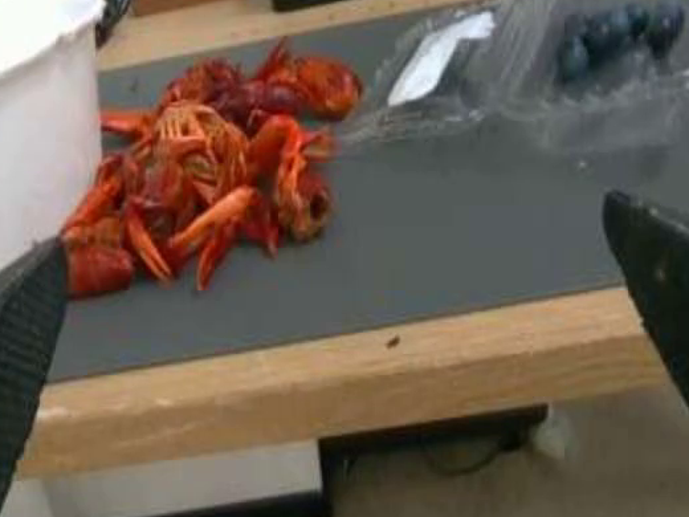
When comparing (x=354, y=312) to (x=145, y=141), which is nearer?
(x=354, y=312)

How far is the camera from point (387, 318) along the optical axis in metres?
0.28

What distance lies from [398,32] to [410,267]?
0.32 m

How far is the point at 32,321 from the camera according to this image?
0.333 feet

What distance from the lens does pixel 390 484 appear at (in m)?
1.26

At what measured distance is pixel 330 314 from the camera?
0.29m

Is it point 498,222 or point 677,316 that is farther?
point 498,222

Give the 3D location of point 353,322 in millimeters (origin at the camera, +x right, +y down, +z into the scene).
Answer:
(3, 20, 282)

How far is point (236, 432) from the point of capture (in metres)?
0.27

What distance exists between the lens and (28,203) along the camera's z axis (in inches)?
12.41

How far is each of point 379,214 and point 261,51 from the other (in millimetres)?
293

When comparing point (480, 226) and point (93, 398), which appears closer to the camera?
point (93, 398)

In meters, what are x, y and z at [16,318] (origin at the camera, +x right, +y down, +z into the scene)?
(-0.050, 0.007, 0.096)

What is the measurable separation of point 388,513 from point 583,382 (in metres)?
1.00

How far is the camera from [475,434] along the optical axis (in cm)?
126.4

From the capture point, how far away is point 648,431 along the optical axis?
1.30 metres

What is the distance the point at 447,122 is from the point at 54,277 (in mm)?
315

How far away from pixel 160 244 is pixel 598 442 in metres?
1.16

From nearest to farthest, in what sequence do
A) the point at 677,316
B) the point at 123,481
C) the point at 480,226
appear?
the point at 677,316 < the point at 480,226 < the point at 123,481

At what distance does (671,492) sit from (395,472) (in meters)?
0.47

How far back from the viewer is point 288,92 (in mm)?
443

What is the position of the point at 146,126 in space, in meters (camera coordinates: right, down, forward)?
(-0.147, -0.073, 0.463)

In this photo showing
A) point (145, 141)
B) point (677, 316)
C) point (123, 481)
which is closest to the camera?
point (677, 316)
